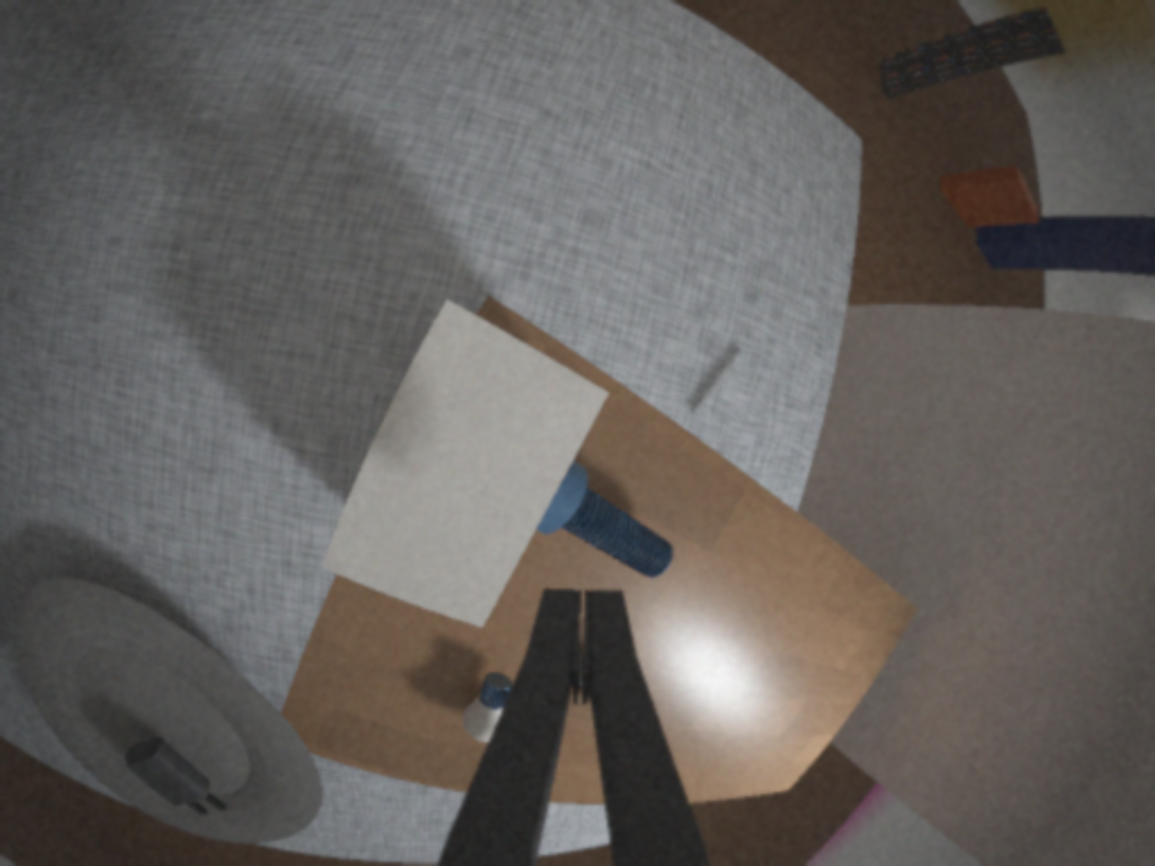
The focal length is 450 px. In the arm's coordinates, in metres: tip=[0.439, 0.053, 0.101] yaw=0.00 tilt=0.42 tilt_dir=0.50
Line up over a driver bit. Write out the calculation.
Driver bit: at (716, 382)
Going straight down, the gripper lands at: (525, 523)
Offset right in the picture ≈ 0.098 m
Offset up in the picture ≈ 0.051 m
Picture right, in the arm's axes = (cos(yaw), sin(yaw)) = (cos(0.00), sin(0.00)) = (1.000, 0.000)
Picture up, in the arm's axes = (-sin(yaw), cos(yaw)) = (0.000, 1.000)
Move = offset right * picture right + offset up * picture up = 0.098 * (1.000, 0.000) + 0.051 * (0.000, 1.000) = (0.098, 0.051) m
Target = tip + move = (0.439, 0.053) + (0.098, 0.051) = (0.537, 0.104) m
Distance to move = sqrt(0.098^2 + 0.051^2) = 0.110 m
Lined up before moving (within 0.02 m)? 0.110 >= 0.02, so no
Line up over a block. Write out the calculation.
Block: at (461, 467)
Going straight down, the gripper lands at: (525, 523)
Offset right in the picture ≈ -0.026 m
Offset up in the picture ≈ 0.032 m
Picture right, in the arm's axes = (cos(yaw), sin(yaw)) = (cos(0.00), sin(0.00)) = (1.000, 0.000)
Picture up, in the arm's axes = (-sin(yaw), cos(yaw)) = (0.000, 1.000)
Move = offset right * picture right + offset up * picture up = -0.026 * (1.000, 0.000) + 0.032 * (0.000, 1.000) = (-0.026, 0.032) m
Target = tip + move = (0.439, 0.053) + (-0.026, 0.032) = (0.413, 0.085) m
Distance to move = sqrt((-0.026)^2 + 0.032^2) = 0.041 m
Lined up before moving (within 0.02 m)? 0.041 >= 0.02, so no
